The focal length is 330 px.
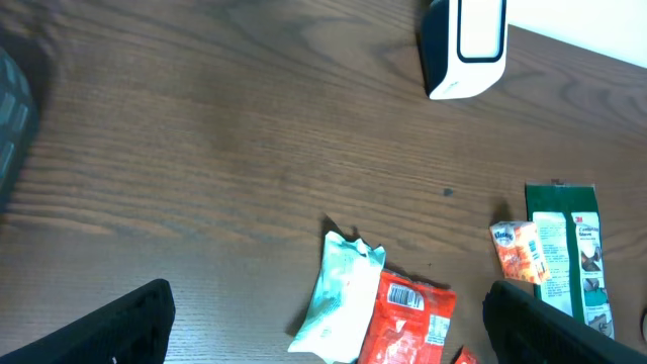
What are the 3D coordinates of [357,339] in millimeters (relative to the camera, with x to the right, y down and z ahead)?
(34, 170, 354)

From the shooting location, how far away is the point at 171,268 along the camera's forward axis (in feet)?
1.054

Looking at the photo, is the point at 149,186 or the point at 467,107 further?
the point at 467,107

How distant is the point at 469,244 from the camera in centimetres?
43.4

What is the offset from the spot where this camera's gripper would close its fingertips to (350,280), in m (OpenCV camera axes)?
(0.026, 0.069, 0.248)

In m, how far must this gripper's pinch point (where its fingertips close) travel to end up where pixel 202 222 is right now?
0.271

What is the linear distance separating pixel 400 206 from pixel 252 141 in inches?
7.70

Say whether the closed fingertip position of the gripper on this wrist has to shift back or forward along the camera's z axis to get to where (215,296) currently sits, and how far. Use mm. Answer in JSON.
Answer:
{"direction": "forward", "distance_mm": 235}

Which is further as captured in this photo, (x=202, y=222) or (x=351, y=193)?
(x=351, y=193)

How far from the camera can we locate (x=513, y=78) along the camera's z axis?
496 millimetres

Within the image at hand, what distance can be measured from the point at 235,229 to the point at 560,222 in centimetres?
45.4

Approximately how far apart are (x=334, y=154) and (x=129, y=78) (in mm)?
229

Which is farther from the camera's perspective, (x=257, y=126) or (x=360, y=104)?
(x=360, y=104)

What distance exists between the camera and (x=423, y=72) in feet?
1.460

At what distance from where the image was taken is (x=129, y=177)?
320 millimetres

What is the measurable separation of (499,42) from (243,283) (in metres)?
0.412

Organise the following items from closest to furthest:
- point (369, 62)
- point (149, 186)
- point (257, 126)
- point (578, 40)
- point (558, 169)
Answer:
point (149, 186) < point (257, 126) < point (369, 62) < point (558, 169) < point (578, 40)

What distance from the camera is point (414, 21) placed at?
45.2 centimetres

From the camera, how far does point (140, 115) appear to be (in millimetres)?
330

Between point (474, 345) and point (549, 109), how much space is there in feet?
1.226

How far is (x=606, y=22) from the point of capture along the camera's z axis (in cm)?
50.6

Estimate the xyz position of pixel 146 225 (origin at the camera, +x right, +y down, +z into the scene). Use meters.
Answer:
(-0.176, 0.043, 0.319)

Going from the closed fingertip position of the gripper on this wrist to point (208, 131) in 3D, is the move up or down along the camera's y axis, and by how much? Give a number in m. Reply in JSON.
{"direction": "up", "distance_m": 0.087}

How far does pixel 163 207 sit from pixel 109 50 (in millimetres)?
169

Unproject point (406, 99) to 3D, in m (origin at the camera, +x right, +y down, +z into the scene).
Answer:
(0.106, -0.109, 0.431)

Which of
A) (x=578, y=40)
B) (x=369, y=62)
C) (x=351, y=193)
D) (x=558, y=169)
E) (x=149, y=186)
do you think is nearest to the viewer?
(x=149, y=186)

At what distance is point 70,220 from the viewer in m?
0.300
